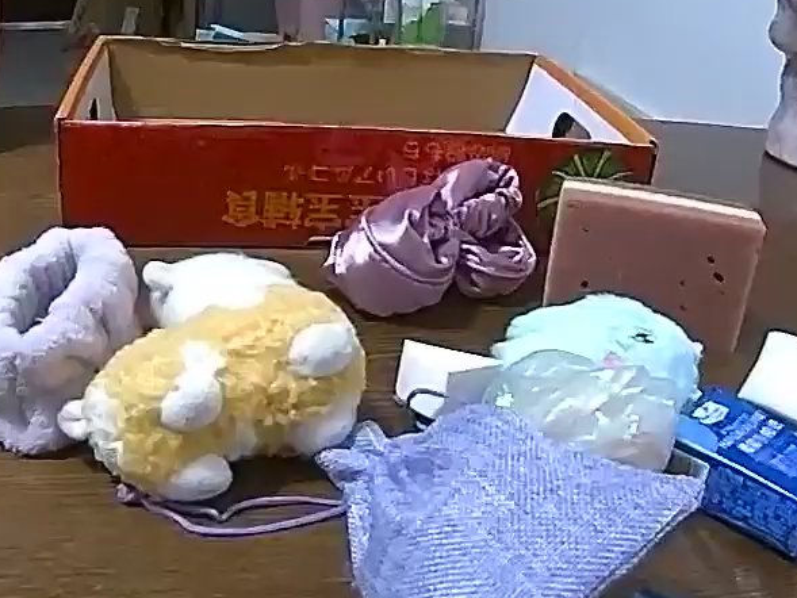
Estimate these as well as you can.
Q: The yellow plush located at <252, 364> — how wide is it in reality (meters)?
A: approx. 0.077 m
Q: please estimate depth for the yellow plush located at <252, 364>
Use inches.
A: approx. 13.7 in
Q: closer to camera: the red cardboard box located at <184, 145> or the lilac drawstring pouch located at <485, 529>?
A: the lilac drawstring pouch
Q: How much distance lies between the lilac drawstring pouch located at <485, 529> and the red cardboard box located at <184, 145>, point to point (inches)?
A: approx. 12.0 in
